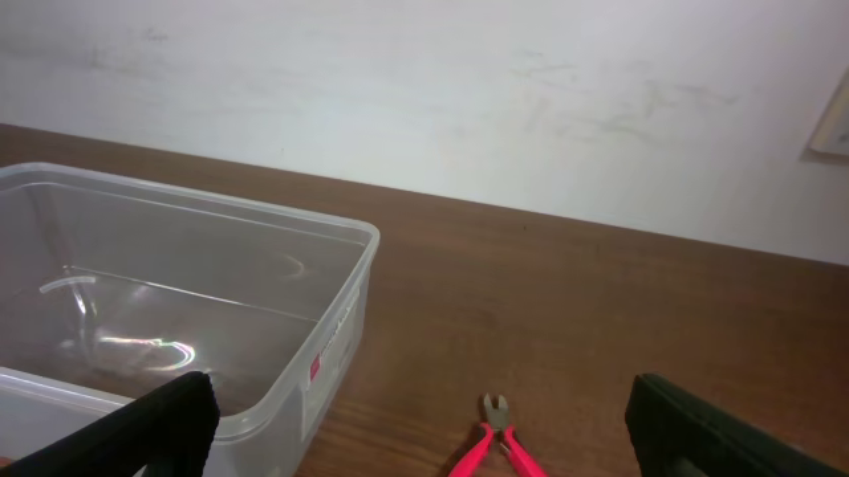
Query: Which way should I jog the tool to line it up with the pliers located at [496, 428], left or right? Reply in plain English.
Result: For alignment with the pliers located at [496, 428], the direction of travel is right.
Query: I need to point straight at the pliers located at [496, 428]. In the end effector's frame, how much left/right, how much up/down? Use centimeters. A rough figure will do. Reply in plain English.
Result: To center the pliers located at [496, 428] on the tool axis, the gripper moves 5 cm to the right and 16 cm down.
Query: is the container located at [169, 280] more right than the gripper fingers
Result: No.
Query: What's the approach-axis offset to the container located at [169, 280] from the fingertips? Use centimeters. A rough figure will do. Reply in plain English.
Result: Ignoring sideways offset, the container located at [169, 280] is ahead of the fingertips along the gripper's axis by 26 cm.
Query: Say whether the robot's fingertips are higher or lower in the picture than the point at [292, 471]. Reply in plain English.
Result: In the picture, the robot's fingertips appear higher than the point at [292, 471].
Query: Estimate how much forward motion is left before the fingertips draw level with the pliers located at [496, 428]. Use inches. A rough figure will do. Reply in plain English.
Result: For the fingertips to be even with the pliers located at [496, 428], the arm must advance 5 in.
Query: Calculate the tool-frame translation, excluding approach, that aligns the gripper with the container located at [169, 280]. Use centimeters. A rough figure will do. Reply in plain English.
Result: Aligning the claw with the container located at [169, 280] in the end effector's frame takes 23 cm to the left and 12 cm down.
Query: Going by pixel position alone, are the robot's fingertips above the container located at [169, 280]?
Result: No.
